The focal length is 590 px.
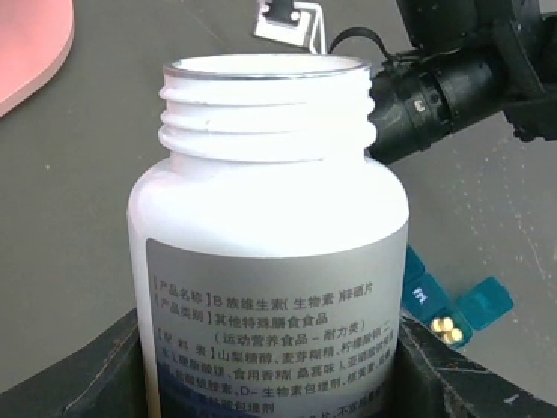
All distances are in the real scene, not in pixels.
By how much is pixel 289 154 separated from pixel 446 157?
0.461 m

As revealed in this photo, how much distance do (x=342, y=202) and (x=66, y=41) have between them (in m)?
0.426

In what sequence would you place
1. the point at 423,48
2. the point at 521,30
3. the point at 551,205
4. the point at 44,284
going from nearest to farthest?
the point at 521,30, the point at 423,48, the point at 44,284, the point at 551,205

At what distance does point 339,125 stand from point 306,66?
0.015 metres

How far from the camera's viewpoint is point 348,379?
0.317ft

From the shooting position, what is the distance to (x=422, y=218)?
48.9 cm

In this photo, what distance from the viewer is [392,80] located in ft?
1.239

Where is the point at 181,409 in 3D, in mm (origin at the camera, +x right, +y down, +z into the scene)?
(-17, 35, 100)

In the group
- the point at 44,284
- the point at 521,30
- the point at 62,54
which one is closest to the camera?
the point at 521,30

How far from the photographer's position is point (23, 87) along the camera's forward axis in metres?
0.432

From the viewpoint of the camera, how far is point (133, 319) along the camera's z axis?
4.90 inches

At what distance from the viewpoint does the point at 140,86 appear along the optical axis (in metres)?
0.484

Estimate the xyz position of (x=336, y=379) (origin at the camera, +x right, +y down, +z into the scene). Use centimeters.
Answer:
(0.9, 2.8, 9.5)

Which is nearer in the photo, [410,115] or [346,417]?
[346,417]

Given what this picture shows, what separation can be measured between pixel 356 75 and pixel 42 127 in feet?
1.335

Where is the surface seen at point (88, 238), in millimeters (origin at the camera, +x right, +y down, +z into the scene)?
(-136, 21, 417)

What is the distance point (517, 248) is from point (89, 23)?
0.409m

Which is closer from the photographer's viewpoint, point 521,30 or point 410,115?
point 521,30

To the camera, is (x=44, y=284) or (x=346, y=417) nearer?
(x=346, y=417)

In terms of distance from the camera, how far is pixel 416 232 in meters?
0.481

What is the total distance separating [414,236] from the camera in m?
0.479

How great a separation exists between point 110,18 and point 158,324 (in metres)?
0.467

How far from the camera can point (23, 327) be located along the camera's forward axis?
379 mm
